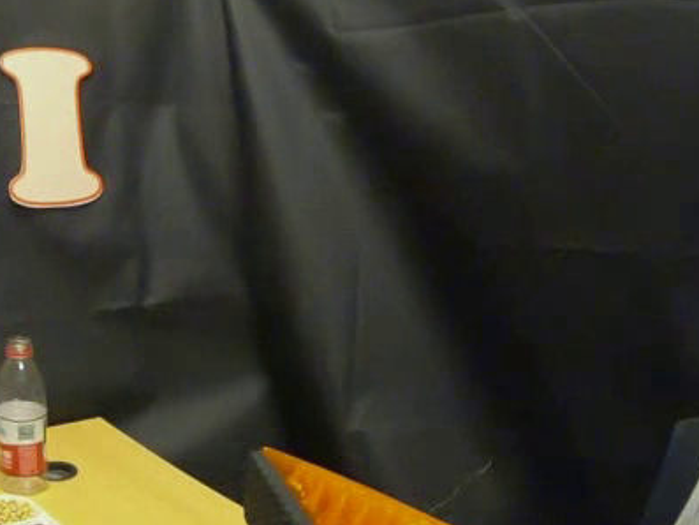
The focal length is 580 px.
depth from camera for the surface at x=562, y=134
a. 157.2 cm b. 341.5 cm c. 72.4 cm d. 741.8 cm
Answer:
c
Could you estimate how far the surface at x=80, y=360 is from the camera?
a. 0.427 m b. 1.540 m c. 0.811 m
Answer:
c
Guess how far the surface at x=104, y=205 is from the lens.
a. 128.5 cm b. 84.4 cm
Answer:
b
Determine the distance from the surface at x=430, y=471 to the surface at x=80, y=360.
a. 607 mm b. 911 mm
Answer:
a
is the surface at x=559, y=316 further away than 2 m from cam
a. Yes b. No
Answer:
b
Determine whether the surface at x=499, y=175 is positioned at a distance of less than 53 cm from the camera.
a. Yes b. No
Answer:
b
